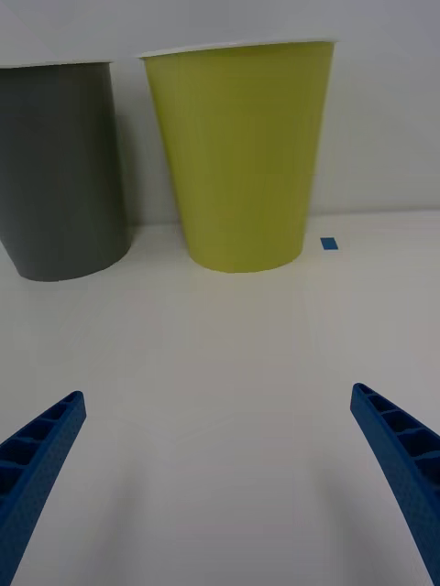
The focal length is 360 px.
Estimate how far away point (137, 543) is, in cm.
19.3
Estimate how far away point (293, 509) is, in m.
0.203
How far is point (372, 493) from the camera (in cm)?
20.7
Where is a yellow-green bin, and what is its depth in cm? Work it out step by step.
Pixel: (240, 147)
Edges: (237, 46), (253, 270)
Size in pixels = √((253 - 237)² + (270 - 46)²) = 225 px
Physical size ≈ 22.5 cm
Distance from the camera = focal length × physical size / size in pixels = 360 × 22.5 / 225 = 36.0 cm
